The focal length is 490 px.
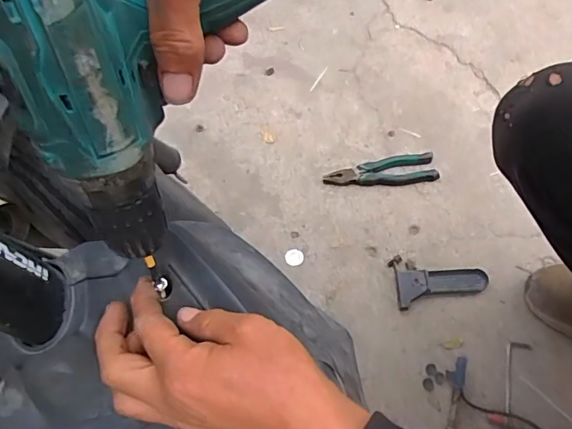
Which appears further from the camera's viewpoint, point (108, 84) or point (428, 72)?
point (428, 72)

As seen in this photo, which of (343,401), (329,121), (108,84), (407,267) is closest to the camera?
(108,84)

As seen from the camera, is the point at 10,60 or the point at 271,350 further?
the point at 271,350

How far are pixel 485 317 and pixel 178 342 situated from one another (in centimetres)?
54.4

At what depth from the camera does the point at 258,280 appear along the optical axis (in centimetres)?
39.6

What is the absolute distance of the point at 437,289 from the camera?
27.80 inches

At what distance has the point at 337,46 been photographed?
1.01 meters

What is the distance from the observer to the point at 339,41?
39.99 inches

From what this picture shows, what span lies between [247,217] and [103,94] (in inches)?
23.83

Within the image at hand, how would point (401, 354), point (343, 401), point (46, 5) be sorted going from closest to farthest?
point (46, 5) < point (343, 401) < point (401, 354)

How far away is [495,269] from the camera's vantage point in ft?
2.40

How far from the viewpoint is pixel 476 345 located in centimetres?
67.1

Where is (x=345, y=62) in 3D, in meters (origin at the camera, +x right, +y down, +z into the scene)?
(0.120, -0.308, 0.984)

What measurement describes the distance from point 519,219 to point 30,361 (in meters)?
0.70

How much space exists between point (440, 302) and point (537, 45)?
2.100 feet

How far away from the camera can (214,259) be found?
377 mm

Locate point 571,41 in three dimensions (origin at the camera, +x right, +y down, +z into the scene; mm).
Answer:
(596, -362, 981)

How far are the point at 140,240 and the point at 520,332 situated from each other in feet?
1.96

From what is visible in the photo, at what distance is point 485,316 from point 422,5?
2.366ft

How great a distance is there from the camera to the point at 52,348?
0.32 m

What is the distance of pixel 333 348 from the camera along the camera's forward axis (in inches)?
16.49

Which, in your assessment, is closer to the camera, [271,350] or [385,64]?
[271,350]

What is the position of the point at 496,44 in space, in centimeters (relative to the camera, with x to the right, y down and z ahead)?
(43.7, -35.4, 98.6)
